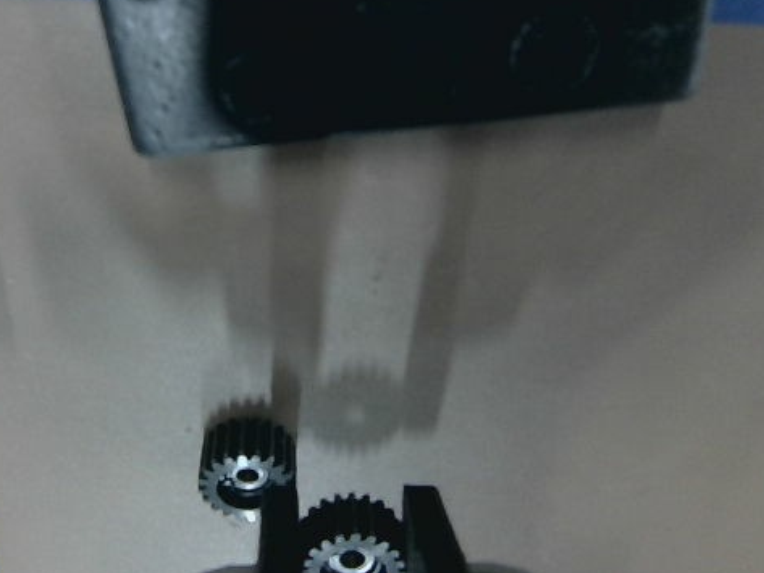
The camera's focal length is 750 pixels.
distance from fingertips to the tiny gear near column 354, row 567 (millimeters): 10
